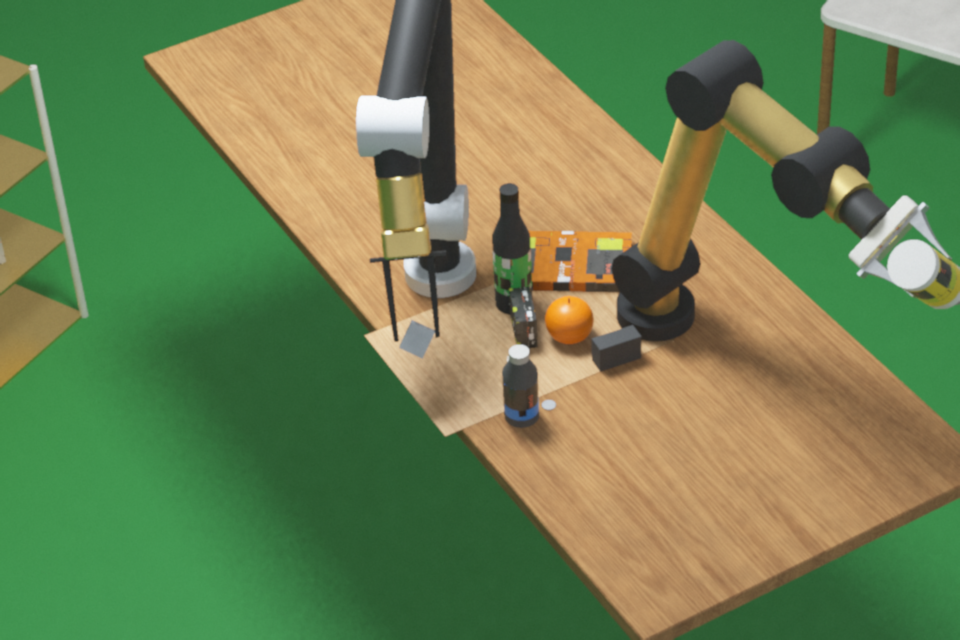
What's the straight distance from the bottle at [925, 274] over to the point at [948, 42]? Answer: About 2.09 meters, straight-line.
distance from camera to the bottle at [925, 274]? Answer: It's 3.01 meters away.
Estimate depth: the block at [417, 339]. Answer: Close to 3.43 meters.
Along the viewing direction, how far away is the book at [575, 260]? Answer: I'd say 3.72 meters.
